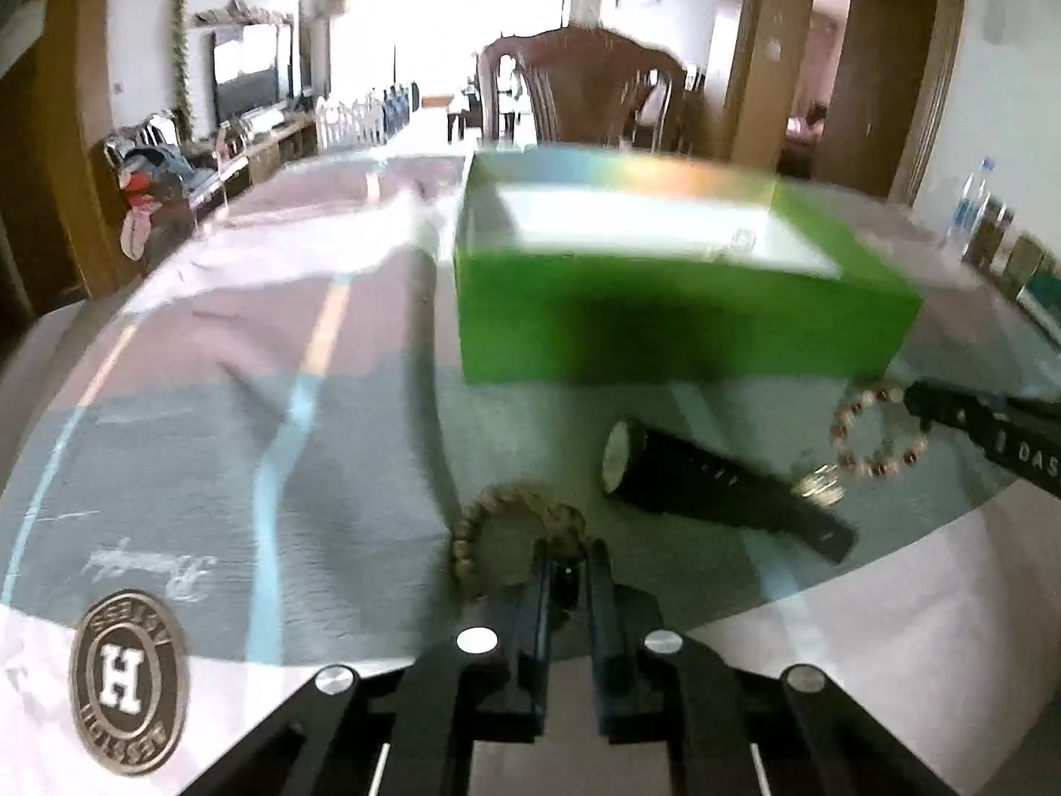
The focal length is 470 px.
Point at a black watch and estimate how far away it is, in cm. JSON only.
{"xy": [710, 477], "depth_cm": 16.9}
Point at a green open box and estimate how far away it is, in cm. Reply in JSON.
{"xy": [680, 318], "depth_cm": 20.9}
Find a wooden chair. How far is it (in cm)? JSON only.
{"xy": [590, 92], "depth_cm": 78.4}
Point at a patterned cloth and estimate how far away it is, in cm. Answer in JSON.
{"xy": [228, 409], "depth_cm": 19.8}
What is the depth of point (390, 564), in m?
0.154
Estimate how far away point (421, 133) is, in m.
3.733
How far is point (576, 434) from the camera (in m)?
0.210
